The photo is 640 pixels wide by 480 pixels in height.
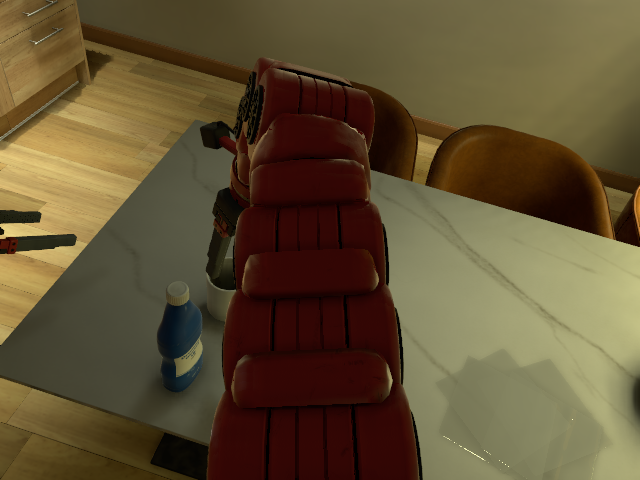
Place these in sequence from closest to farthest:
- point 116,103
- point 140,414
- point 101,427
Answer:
1. point 140,414
2. point 101,427
3. point 116,103

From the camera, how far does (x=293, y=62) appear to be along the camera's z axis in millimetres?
2817

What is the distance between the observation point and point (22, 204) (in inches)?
79.49

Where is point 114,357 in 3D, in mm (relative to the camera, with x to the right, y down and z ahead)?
(-343, 196, 820)

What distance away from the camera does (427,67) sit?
2648mm

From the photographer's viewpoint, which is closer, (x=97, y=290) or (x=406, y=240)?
(x=97, y=290)

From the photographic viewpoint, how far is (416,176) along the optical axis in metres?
2.606

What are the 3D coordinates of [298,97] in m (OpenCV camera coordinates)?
(-0.014, -0.094, 0.326)

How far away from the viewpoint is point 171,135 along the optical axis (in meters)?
2.506

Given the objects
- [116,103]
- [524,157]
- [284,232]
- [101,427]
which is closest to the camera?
[284,232]

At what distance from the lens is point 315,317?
0.806ft

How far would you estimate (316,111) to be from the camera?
329mm

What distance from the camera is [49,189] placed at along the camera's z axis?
2103 millimetres

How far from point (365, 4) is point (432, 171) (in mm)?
1465

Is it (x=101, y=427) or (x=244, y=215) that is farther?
(x=101, y=427)

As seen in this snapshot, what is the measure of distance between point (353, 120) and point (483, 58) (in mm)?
2510

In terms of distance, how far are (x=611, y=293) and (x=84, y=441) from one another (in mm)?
1460

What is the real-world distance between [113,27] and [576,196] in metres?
2.738

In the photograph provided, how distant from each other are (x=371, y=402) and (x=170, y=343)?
53.2 cm

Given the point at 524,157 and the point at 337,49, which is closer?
the point at 524,157

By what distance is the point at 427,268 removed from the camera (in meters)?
1.085

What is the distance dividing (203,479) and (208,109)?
1956mm

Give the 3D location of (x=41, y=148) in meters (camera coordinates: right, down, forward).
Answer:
(-1.291, -0.424, 2.276)
